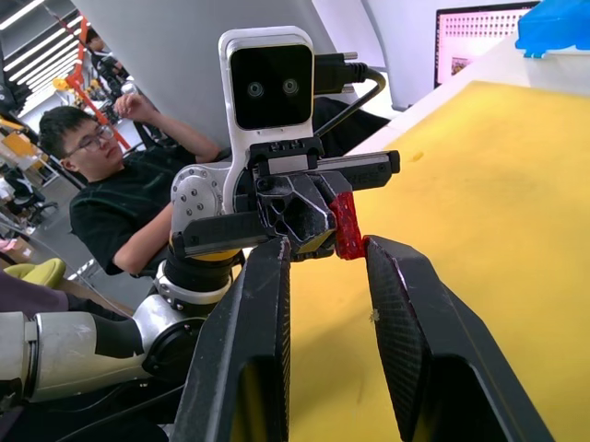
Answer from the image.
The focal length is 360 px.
What is the direct line distance between the spot at (285, 203) and the small red blade fuse at (348, 226)? They're about 45 mm apart.
Let me know the depth of the spot at (453, 91). The depth is 626 mm.
Could you estimate how far the small red blade fuse at (348, 226) is from the camera? Looks like 105 mm.
what is distance of the spot at (438, 30) to the camera 1024 mm or so.
The spot at (256, 153) — depth? 181 mm or so.
Which one is less deep in the scene, the spot at (298, 190) or the spot at (24, 375)? Going with the spot at (298, 190).
